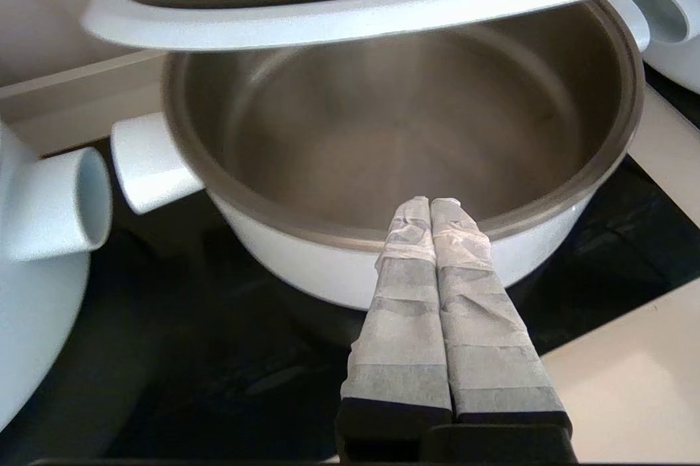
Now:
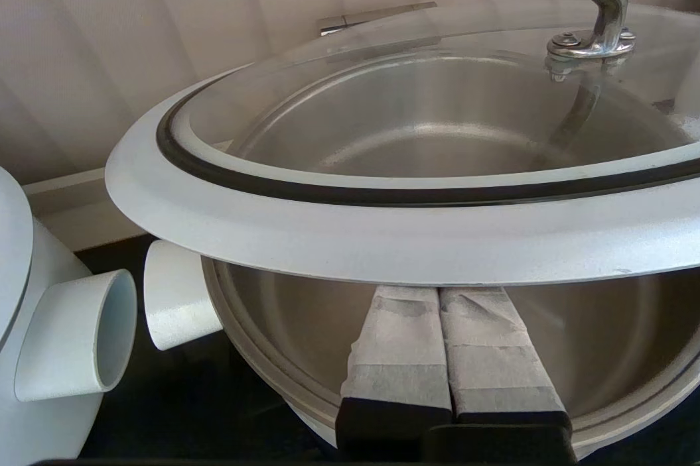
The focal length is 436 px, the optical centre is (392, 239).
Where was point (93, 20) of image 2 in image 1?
out of view
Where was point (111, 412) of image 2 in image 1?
[97, 288]
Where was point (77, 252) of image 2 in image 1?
[36, 157]
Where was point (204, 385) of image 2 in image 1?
[182, 260]
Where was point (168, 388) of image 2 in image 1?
[148, 265]
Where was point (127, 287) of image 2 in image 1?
[96, 163]
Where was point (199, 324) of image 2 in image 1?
[174, 187]
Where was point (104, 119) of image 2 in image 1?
[41, 21]
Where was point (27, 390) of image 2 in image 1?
[17, 249]
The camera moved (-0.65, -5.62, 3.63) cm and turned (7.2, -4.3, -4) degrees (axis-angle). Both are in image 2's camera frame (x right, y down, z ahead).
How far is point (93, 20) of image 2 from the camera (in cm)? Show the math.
Same point in image 1: out of view, so can't triangulate
Depth by eye ≈ 35.3 cm
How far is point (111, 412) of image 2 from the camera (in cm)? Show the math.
Same point in image 1: (97, 288)
Lens distortion: small
Without the rotation = (97, 288) rotated by (-7.2, 4.3, 4) degrees = (133, 322)
Shift in y = 322 − 412 = -90 px
Pixels from centre = 322 − 239 = 83 px
Depth = (focal length × move down − pixels from centre × move ahead) / shift = (436 × (-5.62) − 83 × 3.63) / (-90) = (-2450.32 − 301.29) / (-90) = -2751.61 / (-90) = 30.6 cm
